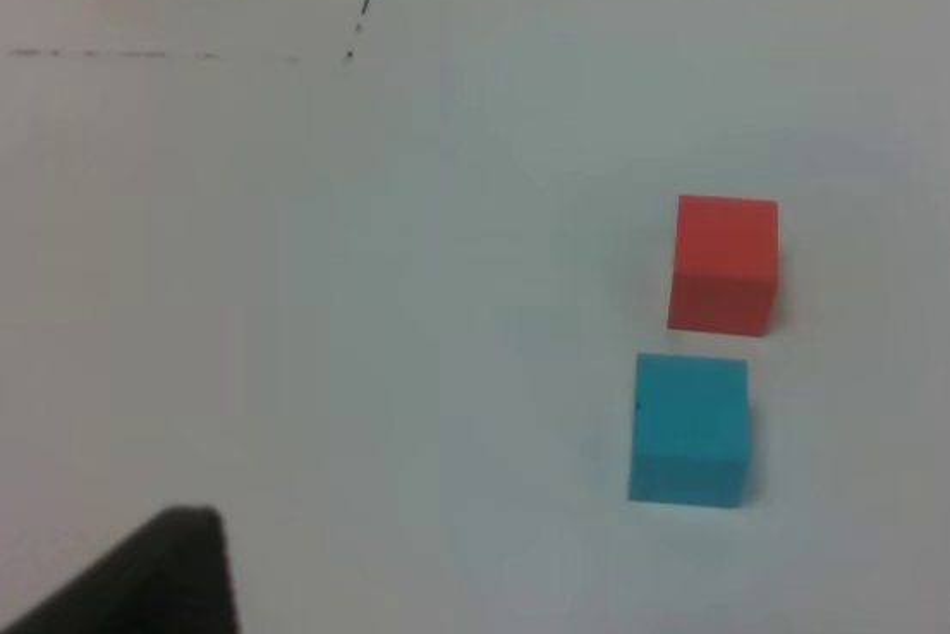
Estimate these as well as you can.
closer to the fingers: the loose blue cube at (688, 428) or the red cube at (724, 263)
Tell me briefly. That would be the loose blue cube.
